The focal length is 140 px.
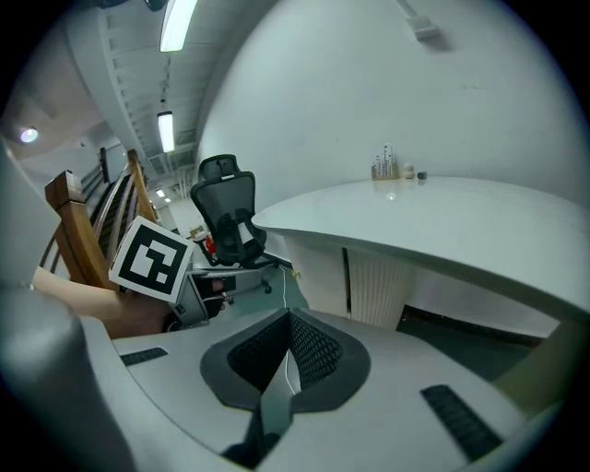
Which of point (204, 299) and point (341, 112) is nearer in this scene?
point (204, 299)

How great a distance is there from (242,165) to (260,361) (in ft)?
5.014

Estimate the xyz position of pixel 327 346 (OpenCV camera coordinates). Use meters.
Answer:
(0.018, 0.059, 0.065)

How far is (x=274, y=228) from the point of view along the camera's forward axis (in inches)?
8.81

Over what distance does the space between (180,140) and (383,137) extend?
364.1 centimetres

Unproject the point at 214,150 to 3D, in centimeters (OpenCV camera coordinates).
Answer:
(-117.6, -129.0, 167.8)

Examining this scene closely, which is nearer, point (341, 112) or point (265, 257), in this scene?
point (341, 112)

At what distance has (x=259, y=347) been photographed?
0.230ft

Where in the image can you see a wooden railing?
(82, 240)

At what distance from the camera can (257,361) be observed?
67 mm

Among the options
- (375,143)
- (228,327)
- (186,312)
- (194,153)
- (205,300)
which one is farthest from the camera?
(194,153)

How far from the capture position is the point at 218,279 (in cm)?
16.2

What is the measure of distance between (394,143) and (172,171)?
4663 millimetres

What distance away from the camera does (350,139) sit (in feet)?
1.724

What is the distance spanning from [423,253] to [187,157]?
444.8 centimetres

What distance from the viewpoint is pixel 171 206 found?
349.4 cm

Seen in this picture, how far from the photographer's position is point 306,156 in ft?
2.407

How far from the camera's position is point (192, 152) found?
2.657 m
